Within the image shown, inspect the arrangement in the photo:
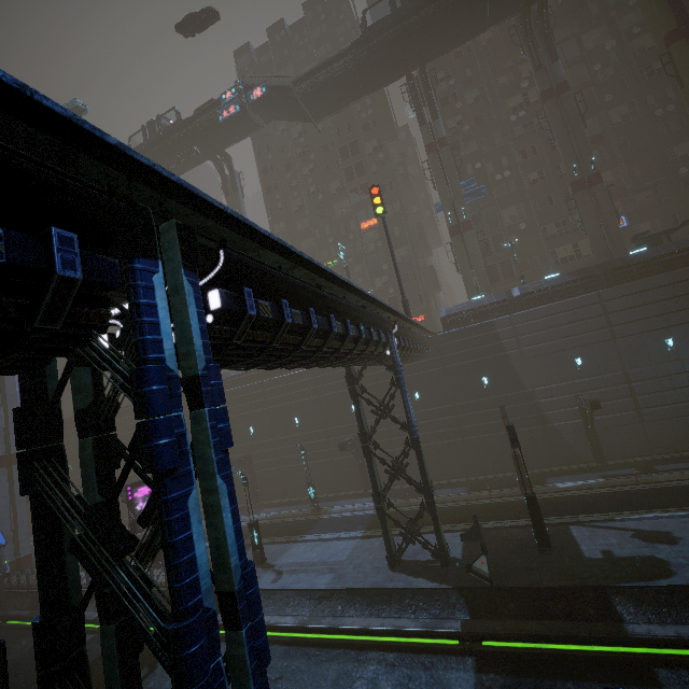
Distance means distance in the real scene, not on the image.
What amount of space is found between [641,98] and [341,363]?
4329 centimetres

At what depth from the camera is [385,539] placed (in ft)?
55.5

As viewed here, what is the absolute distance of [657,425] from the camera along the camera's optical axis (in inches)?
935

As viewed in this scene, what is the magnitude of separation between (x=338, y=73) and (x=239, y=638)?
40.9m

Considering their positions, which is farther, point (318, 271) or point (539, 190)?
point (539, 190)

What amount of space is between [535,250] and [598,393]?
18230 millimetres

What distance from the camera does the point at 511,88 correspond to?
38.4m

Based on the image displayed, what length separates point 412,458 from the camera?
29.8m

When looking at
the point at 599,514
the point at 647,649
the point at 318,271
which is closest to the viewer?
the point at 318,271

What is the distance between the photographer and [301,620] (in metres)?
15.0

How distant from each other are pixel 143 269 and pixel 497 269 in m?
38.1

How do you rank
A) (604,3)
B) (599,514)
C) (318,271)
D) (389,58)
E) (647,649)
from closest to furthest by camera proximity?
(318,271) < (647,649) < (599,514) < (389,58) < (604,3)

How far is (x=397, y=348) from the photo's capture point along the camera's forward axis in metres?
18.8

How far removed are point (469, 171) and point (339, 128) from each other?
1821 cm

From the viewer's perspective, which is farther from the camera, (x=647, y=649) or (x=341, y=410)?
(x=341, y=410)

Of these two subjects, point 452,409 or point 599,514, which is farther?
point 452,409

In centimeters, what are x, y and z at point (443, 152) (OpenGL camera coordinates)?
(976, 1904, -3412)

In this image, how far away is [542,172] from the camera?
3706 centimetres

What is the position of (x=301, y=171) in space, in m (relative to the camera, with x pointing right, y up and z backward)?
(-5.74, 23.31, -46.47)

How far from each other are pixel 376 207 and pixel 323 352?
1603 centimetres

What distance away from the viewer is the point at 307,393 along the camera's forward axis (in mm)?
33594

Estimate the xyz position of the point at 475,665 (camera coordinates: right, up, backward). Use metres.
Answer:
(4.44, -10.91, -11.70)

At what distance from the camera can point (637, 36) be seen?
34344 mm
